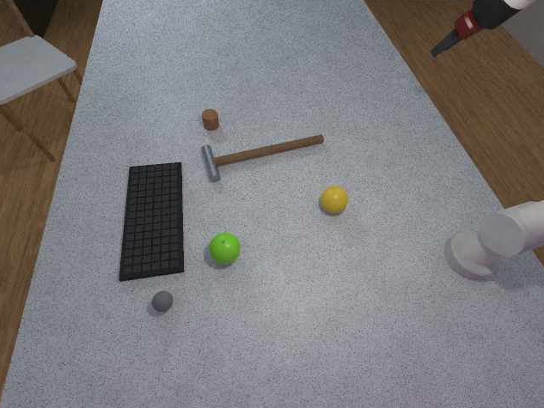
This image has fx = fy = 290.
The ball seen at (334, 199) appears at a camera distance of 67.7 cm.
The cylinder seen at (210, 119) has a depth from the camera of 81.1 cm.
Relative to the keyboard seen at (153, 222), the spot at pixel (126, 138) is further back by 14.5 cm.
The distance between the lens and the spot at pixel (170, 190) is 71.0 cm.
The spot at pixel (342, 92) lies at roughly 98.2 cm from the camera.
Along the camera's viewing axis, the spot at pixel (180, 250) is 63.4 cm out.
